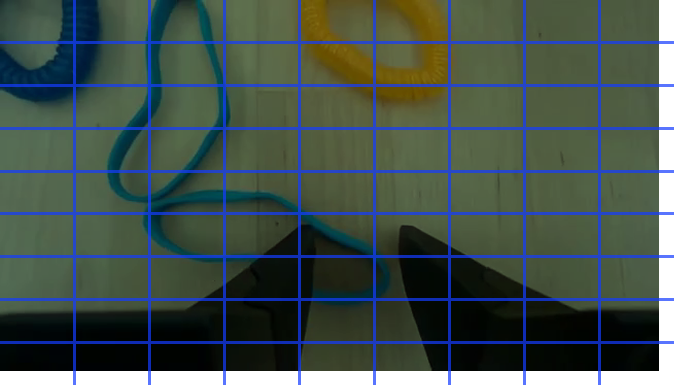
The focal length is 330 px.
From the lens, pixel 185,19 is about 4.2 inches away.
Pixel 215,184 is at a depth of 4.0 inches.
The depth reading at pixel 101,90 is 4.0 inches.
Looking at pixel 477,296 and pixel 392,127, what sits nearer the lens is pixel 477,296.
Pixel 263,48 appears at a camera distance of 4.2 inches.
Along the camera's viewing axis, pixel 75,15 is 4.0 inches out.
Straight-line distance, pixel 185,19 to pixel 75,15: 1.3 inches.
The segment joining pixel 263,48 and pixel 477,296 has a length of 3.6 inches.
